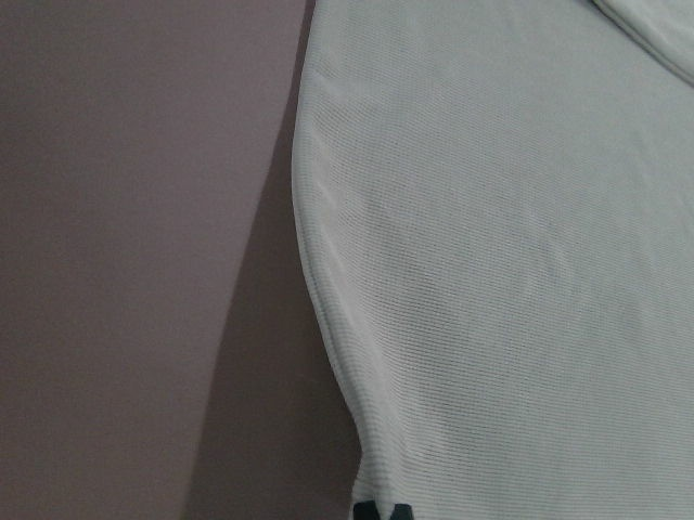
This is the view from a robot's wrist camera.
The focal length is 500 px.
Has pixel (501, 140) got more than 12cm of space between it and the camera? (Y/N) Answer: Y.
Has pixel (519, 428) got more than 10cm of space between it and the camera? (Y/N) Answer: Y.
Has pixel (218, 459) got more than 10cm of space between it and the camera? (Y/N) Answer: Y.
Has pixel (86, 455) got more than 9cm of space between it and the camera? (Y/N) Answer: Y.
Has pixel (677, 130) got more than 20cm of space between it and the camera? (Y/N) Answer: Y.
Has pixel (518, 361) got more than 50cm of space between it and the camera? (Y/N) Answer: N.
